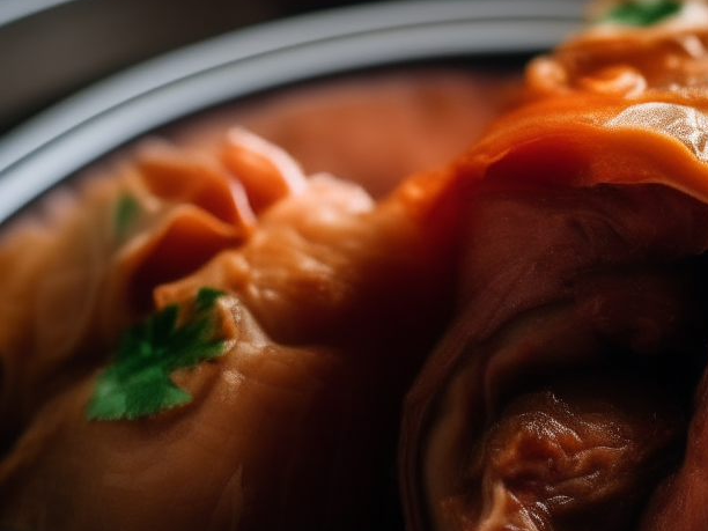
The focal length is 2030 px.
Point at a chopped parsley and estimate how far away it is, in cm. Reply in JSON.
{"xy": [156, 361], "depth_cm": 28.9}
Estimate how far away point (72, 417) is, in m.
0.29
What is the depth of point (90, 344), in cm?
30.7
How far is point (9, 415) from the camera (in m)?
0.32
